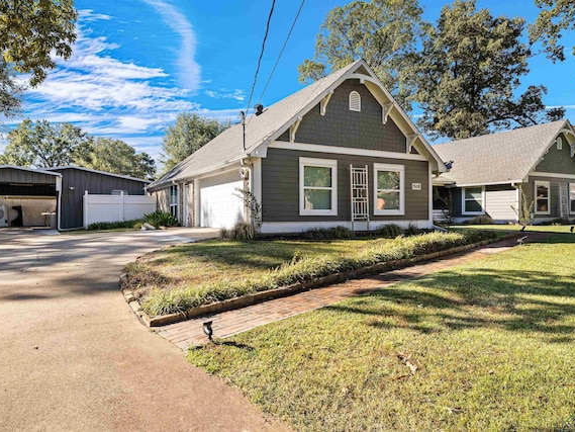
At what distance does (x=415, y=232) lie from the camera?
12.7 meters

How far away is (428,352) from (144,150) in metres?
54.0

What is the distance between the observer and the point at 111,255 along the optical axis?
807 cm

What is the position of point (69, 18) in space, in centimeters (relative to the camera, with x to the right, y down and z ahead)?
(-571, -515, 876)

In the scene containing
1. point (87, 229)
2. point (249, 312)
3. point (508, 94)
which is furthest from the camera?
point (508, 94)

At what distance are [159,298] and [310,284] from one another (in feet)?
7.80

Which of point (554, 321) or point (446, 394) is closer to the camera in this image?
point (446, 394)

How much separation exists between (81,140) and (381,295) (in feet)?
176

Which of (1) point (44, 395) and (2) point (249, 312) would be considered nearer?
(1) point (44, 395)

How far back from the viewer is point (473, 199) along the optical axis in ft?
67.3

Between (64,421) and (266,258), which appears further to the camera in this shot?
(266,258)

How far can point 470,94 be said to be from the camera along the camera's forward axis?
110 feet

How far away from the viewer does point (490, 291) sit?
16.3 feet

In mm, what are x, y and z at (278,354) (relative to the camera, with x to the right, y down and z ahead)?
(-85, 1257, 3093)

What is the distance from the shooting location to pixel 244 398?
248 cm

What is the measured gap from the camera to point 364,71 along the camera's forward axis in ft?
40.2

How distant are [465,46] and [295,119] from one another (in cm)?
2812

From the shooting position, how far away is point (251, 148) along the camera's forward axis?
10.3 m

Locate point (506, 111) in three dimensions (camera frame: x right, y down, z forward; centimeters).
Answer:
(2123, -1010, 3359)

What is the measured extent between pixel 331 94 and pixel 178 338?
33.1ft

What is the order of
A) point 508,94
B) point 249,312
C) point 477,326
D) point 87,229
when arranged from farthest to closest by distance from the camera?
point 508,94, point 87,229, point 249,312, point 477,326

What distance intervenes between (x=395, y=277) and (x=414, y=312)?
2.05 metres

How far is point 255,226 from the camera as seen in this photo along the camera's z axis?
33.8 feet
